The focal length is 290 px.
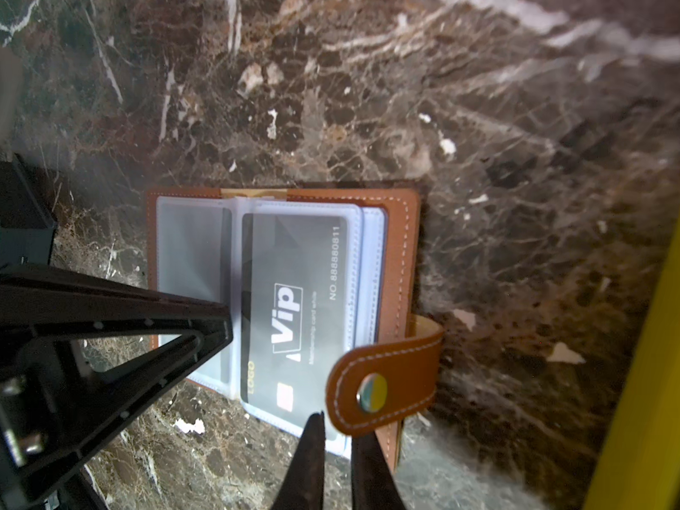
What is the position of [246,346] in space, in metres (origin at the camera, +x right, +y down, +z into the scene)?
(-0.044, 0.041, 0.134)

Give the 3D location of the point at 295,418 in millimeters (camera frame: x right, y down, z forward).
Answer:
(-20, 67, 123)

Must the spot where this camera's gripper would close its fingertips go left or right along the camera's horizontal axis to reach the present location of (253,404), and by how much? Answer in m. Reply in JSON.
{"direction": "left", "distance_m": 0.039}

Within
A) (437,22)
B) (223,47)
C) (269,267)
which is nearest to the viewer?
(437,22)

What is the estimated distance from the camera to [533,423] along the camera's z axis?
0.293 feet

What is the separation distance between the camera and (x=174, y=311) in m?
0.113

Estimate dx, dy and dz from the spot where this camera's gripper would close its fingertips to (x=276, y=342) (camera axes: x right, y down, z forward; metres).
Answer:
(-0.026, -0.017, 0.033)

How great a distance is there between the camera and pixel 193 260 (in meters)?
0.147

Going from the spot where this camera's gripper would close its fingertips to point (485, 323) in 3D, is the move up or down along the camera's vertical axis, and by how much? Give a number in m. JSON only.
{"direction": "up", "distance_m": 0.032}

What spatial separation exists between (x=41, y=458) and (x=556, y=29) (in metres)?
0.199

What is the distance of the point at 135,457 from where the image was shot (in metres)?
0.216

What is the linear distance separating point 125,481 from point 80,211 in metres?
0.214

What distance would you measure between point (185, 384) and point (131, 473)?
0.118 metres

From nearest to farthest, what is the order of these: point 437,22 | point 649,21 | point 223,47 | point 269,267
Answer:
point 649,21
point 437,22
point 269,267
point 223,47

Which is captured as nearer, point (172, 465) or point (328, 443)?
point (328, 443)

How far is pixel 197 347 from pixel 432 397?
9.6 centimetres

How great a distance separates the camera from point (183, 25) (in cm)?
16.2

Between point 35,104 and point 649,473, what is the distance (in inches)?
17.58

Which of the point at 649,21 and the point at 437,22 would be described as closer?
the point at 649,21

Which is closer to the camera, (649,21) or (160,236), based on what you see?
(649,21)

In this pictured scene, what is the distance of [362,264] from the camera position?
0.106 meters

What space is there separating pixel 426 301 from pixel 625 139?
0.068 meters

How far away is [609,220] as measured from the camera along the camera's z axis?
3.13 inches

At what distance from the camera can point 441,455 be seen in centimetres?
10.3

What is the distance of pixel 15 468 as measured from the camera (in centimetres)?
8.3

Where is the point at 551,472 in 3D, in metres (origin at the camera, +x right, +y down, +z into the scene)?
(0.066, 0.063, 0.088)

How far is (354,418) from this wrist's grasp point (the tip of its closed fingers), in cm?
2.8
